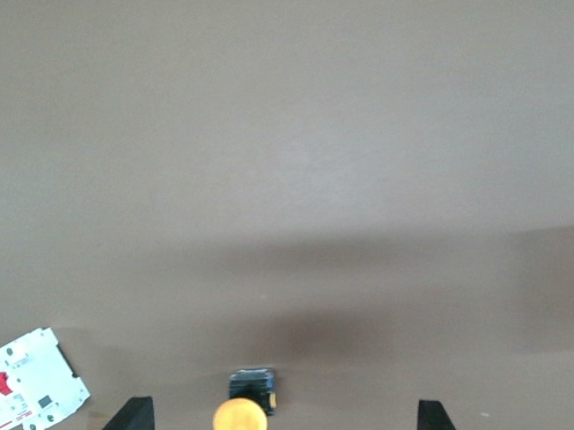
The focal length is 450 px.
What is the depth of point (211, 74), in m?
0.385
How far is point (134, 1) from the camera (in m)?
0.381
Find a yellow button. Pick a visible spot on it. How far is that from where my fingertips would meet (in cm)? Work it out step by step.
Where the fingertips would meet: at (290, 412), depth ≈ 16.4 cm
Yellow button: at (241, 421), depth ≈ 33.2 cm
Forward = object depth − fingertip depth = 33.2 − 16.4 = 16.8 cm
Right of the fingertips ≈ -4.8 cm
Down from the fingertips ≈ 6.9 cm
Total distance = √(forward² + right² + down²) = √(16.8² + (-4.8)² + 6.9²) = 18.8 cm
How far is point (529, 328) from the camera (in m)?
0.399
